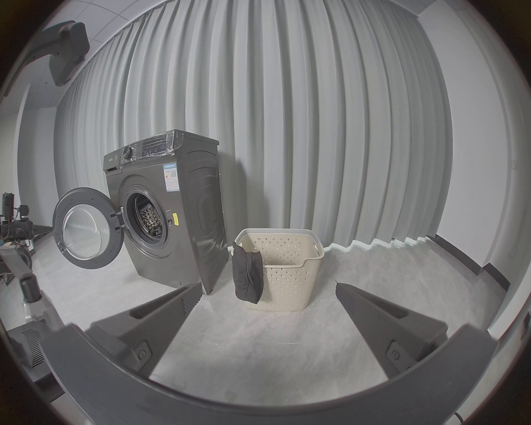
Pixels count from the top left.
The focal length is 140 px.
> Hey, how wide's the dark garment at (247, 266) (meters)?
0.115
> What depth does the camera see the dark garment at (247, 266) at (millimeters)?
501
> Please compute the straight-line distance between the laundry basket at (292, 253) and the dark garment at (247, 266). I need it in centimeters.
36.0
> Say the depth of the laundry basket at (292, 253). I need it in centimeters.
78.9
